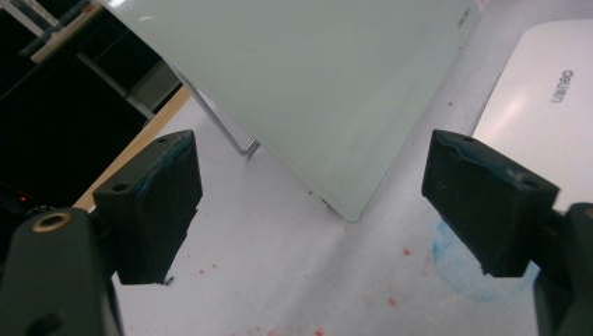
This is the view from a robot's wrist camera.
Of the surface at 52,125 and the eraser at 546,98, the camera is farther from the surface at 52,125.
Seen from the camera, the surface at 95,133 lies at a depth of 1.515 m.
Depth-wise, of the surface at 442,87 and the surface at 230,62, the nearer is the surface at 230,62.
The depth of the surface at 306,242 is 0.212 m.
